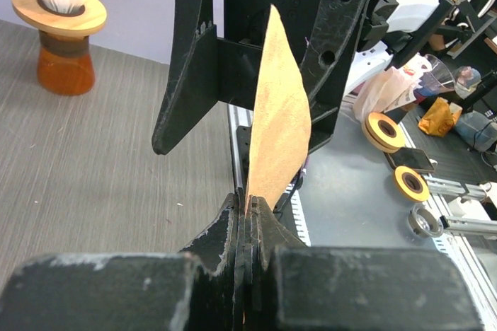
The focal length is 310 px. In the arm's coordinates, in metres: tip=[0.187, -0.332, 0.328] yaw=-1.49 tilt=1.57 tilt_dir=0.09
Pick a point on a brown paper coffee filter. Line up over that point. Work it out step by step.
Brown paper coffee filter: pixel (280, 138)
Going straight down, the gripper lands at: (245, 199)
Gap right in the image ≈ 0.008 m
Gap up in the image ≈ 0.020 m
Image right, in the arm's axes = (cos(yaw), sin(yaw)) = (cos(-1.49), sin(-1.49)) = (0.081, -0.997)
Image up, in the arm's axes = (-sin(yaw), cos(yaw)) = (0.997, 0.081)
Move = gap right × image right + gap up × image up = 0.008 × (0.081, -0.997) + 0.020 × (0.997, 0.081) = (0.021, -0.006) m
Goal = tip + move = (0.187, -0.332) + (0.021, -0.006) = (0.208, -0.338) m
Distance to move = √(0.021² + (-0.006)²) = 0.022 m
Lined up before moving (within 0.02 m)? 0.022 ≥ 0.02, so no
